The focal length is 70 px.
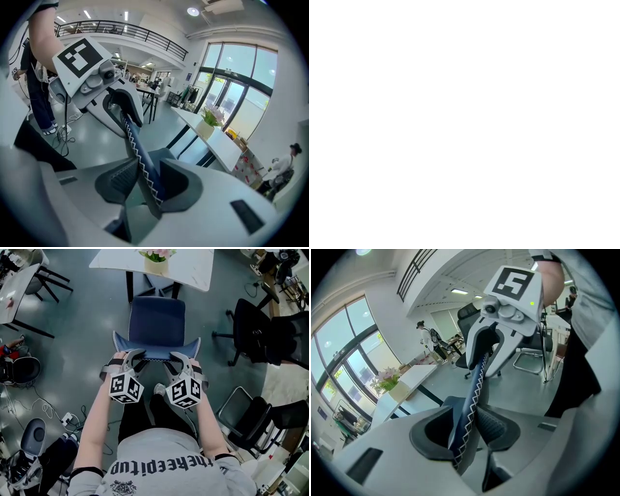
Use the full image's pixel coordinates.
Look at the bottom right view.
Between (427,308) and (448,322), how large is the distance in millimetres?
1457

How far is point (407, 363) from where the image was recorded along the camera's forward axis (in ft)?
7.17

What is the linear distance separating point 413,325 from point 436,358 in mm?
1799

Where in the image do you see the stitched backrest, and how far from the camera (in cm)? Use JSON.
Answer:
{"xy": [473, 394], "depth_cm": 10.6}

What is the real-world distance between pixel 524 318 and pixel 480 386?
4.82 inches

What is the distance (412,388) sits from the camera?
1.313ft

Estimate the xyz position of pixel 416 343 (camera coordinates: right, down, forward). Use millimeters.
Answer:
(-2016, -1190, 2603)

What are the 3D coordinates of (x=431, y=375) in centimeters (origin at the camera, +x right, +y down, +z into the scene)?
(-111.6, 9.3, 229.8)

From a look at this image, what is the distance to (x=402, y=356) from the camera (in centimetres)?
225.6

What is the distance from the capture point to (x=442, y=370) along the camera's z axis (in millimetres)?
2220

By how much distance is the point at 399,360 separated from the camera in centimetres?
218.2

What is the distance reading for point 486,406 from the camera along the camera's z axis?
0.294 ft

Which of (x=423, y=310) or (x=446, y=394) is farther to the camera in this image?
(x=423, y=310)

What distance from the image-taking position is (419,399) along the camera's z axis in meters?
1.62

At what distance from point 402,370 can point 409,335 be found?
143.4 centimetres

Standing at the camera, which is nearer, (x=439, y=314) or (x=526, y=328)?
(x=526, y=328)

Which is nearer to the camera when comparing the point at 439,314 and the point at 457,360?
the point at 457,360

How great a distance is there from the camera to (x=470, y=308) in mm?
894
